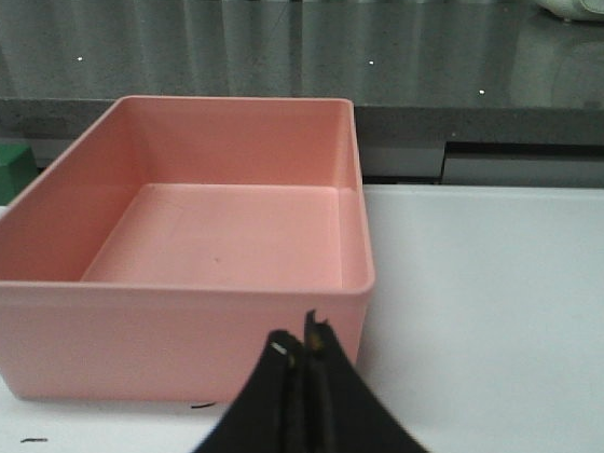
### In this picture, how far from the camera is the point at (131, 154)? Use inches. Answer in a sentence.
Its depth is about 21.7 inches.

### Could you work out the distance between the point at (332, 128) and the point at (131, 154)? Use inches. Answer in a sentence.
It comes to 8.3 inches.

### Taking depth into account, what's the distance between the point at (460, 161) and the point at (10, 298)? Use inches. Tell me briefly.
Roughly 18.3 inches in a straight line.

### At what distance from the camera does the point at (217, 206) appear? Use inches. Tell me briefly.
Roughly 21.7 inches from the viewpoint.

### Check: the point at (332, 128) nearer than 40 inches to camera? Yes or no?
Yes

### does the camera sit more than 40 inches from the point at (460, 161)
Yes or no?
No

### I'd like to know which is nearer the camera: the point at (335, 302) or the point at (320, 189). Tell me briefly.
the point at (335, 302)

